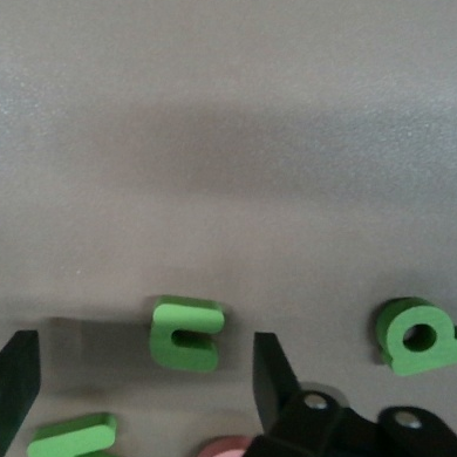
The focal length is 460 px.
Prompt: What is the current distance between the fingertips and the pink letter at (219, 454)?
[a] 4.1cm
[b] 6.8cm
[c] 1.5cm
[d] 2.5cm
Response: [a] 4.1cm

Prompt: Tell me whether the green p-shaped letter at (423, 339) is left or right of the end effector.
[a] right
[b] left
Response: [a] right

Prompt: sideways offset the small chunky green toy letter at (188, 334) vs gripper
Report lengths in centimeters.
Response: right: 1.5cm

